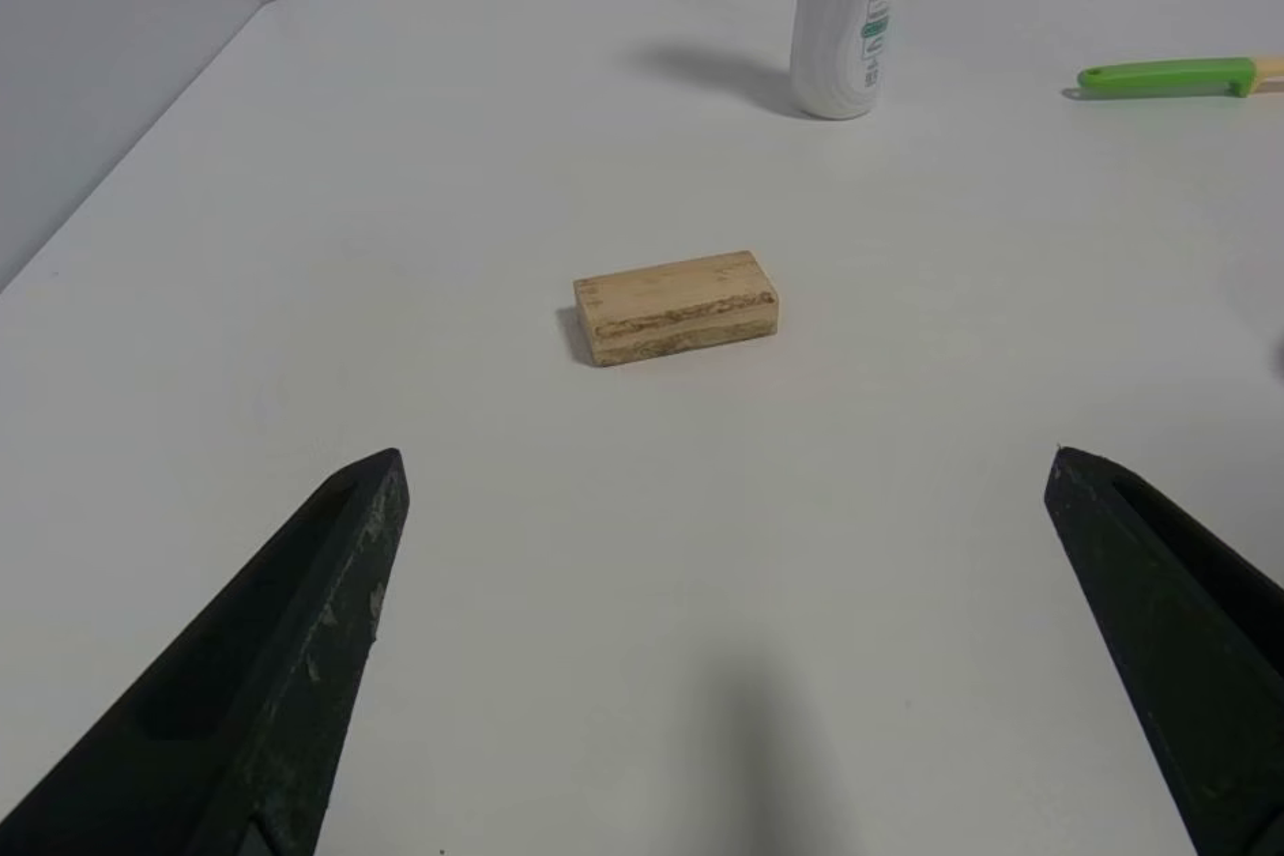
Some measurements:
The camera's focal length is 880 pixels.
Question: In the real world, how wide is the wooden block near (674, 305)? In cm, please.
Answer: 3.6 cm

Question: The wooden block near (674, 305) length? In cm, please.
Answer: 7.4 cm

